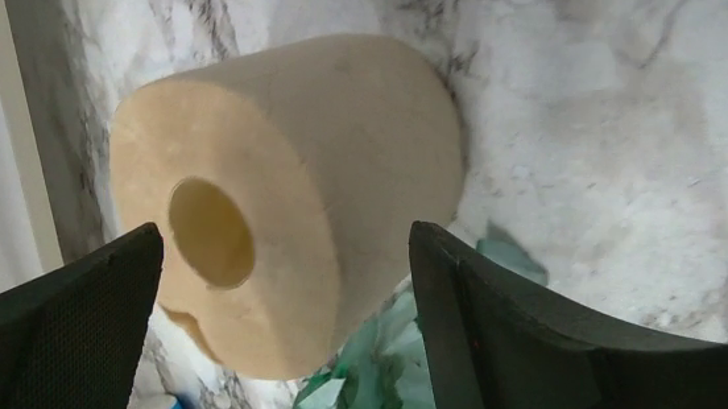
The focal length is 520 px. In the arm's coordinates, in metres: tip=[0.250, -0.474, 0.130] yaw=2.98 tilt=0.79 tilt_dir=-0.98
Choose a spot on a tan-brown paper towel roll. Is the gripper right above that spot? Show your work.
Tan-brown paper towel roll: at (319, 151)
Where the gripper would land: (294, 229)
Gap right in the picture ~ 0.004 m
Gap up in the picture ~ 0.022 m
Picture right, in the arm's axes = (cos(yaw), sin(yaw)) = (cos(2.98), sin(2.98)) = (-0.987, 0.161)
Picture up, in the arm's axes = (-sin(yaw), cos(yaw)) = (-0.161, -0.987)
Move = gap right * picture right + gap up * picture up = 0.004 * (-0.987, 0.161) + 0.022 * (-0.161, -0.987) = (-0.007, -0.021) m
New position = tip + move = (0.250, -0.474) + (-0.007, -0.021) = (0.243, -0.495) m
Length of the move = sqrt((-0.007)**2 + (-0.021)**2) = 0.022 m
Lined up (within 0.02 m)? 0.022 >= 0.02, so no
